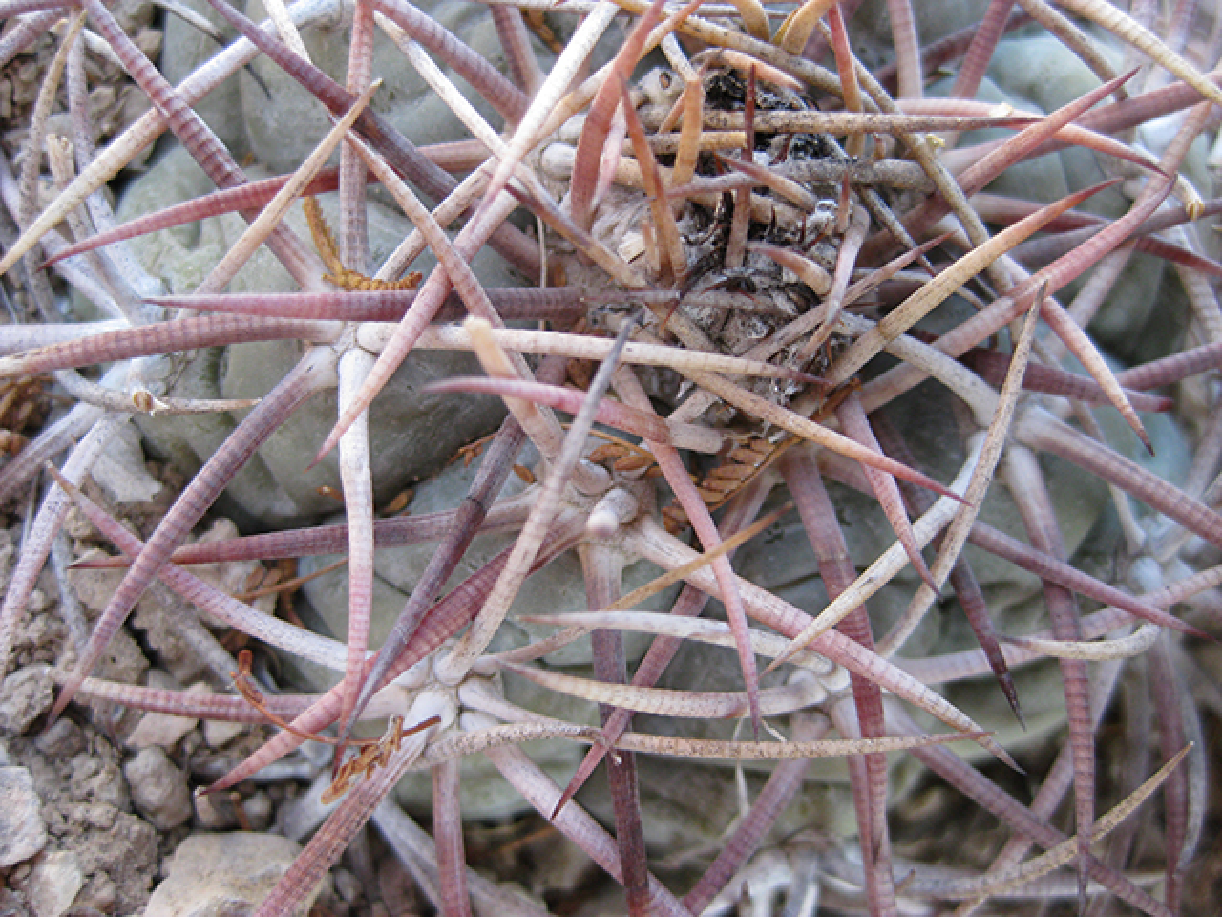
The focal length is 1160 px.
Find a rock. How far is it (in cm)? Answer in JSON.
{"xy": [159, 788], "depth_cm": 14.2}
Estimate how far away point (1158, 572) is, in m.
0.148
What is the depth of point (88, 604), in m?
0.142
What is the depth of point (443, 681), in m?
0.128
